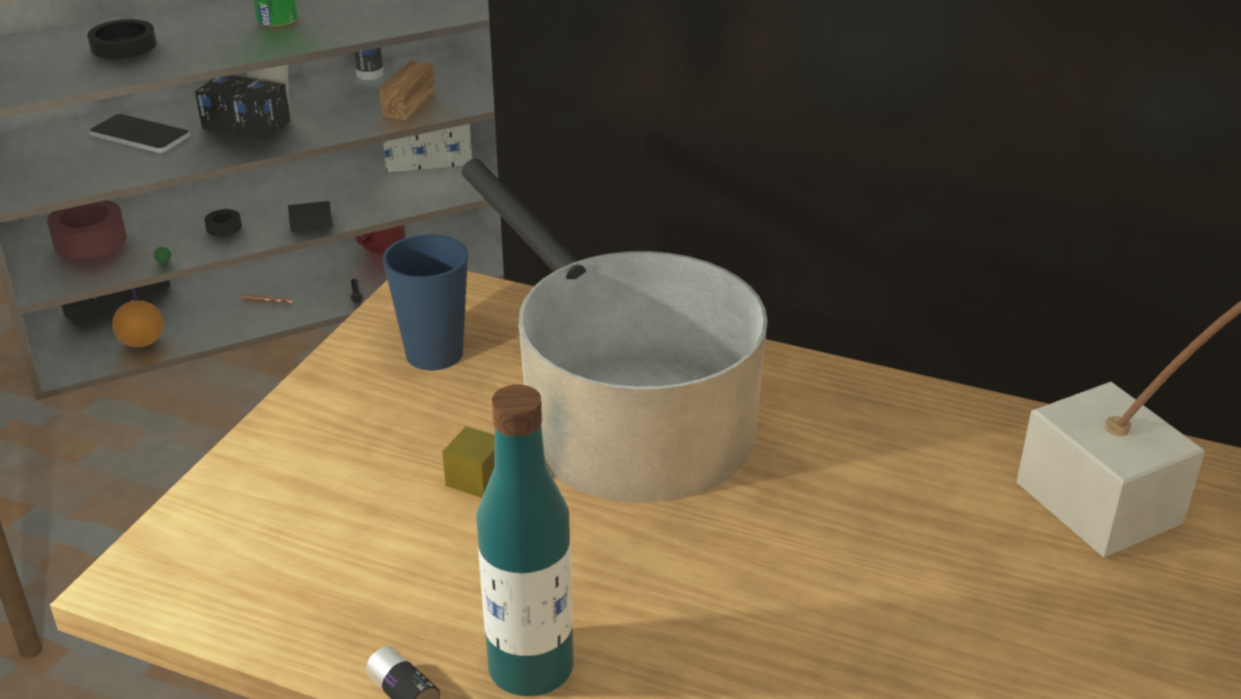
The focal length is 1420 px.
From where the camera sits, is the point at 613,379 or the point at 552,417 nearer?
the point at 552,417

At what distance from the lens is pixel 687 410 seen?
42.78 inches

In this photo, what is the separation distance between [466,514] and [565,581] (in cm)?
21.2

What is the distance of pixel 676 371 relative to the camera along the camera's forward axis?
1275 mm

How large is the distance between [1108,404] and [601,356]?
0.433 m

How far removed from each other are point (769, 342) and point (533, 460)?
48.8 centimetres

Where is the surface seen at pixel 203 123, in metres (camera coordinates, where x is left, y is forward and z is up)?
(0.681, 2.326, 0.369)

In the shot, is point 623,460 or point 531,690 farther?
point 623,460

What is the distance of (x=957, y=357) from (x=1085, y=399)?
0.394 m

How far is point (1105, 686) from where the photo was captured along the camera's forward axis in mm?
979

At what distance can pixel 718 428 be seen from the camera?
1.114 meters

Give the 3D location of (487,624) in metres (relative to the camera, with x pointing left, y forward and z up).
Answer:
(0.089, 0.952, -0.183)

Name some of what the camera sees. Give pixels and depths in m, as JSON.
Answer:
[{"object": "battery", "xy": [399, 676], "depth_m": 0.953}, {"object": "block", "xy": [470, 461], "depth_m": 1.123}]

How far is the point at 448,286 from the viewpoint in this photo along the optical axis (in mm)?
1230

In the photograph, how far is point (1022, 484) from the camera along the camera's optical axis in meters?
1.146

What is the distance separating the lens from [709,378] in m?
1.078

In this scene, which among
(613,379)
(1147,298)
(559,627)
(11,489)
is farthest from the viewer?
(11,489)

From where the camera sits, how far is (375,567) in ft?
3.529
